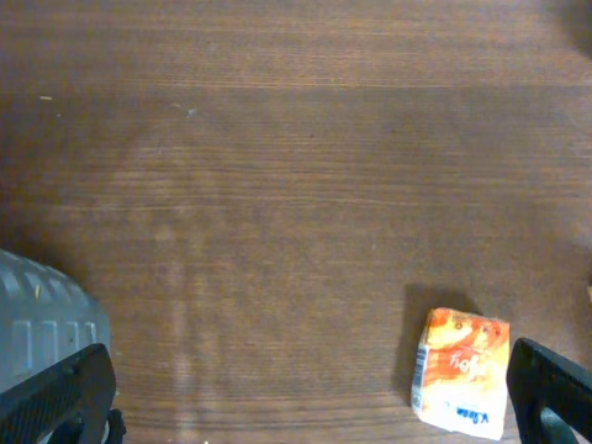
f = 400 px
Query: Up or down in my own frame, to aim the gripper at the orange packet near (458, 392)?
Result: The gripper should go down.
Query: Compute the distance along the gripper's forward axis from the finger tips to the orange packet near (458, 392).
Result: The orange packet near (458, 392): 11.9 centimetres.
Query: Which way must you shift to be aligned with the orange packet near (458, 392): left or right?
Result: Right for the orange packet near (458, 392).
